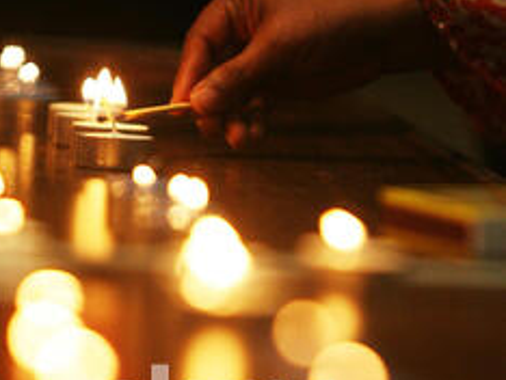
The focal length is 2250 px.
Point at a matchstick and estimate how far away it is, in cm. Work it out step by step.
Pixel: (156, 111)
Edges: (122, 115), (191, 109)
Size in pixels = √((191 − 122)² + (115 − 109)²) = 69 px
Physical size ≈ 3.3 cm
Distance = focal length × physical size ÷ size in pixels = 2250 × 3.3 ÷ 69 = 107.6 cm
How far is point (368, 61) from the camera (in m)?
1.214
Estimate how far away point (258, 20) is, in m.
1.195
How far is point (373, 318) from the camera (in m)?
0.746
